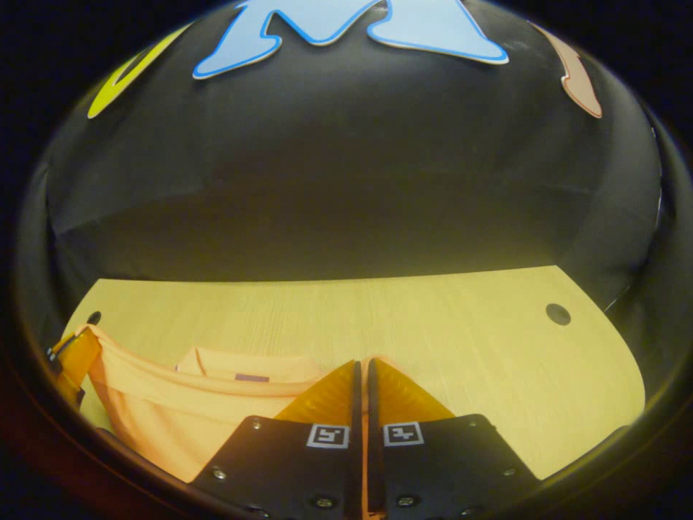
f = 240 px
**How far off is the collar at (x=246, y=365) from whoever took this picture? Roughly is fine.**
Roughly 20 centimetres.

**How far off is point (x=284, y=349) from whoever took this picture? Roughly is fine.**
Roughly 23 centimetres.

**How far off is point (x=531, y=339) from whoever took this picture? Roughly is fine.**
Roughly 21 centimetres.

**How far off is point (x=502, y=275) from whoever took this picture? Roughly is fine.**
Roughly 33 centimetres.

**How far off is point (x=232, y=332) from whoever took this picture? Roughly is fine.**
Roughly 24 centimetres.

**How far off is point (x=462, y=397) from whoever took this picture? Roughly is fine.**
Roughly 17 centimetres.

